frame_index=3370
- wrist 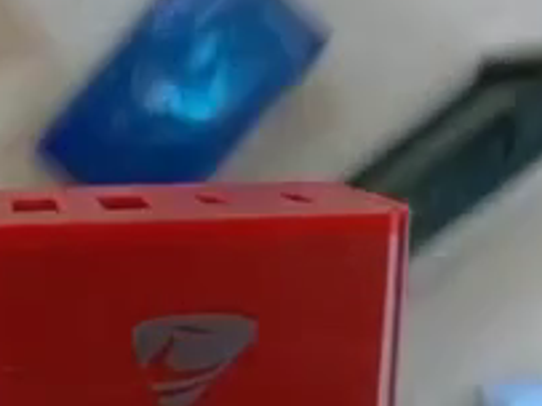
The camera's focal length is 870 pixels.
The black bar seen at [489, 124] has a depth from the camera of 191 mm.
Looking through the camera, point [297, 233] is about 86 mm away.
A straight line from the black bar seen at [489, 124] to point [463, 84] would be 28 mm long.
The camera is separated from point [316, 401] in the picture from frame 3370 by 88 mm.
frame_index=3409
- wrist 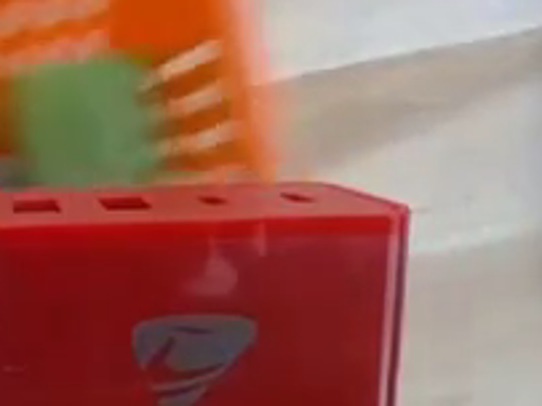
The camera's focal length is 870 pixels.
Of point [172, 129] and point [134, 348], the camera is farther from point [172, 129].
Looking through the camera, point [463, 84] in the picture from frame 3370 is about 217 mm away.
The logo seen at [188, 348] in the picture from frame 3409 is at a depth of 83 mm.
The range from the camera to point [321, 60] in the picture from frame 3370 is 207 mm.
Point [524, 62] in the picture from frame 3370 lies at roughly 204 mm from the camera.
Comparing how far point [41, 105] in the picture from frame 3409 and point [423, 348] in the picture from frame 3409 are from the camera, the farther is point [423, 348] in the picture from frame 3409.
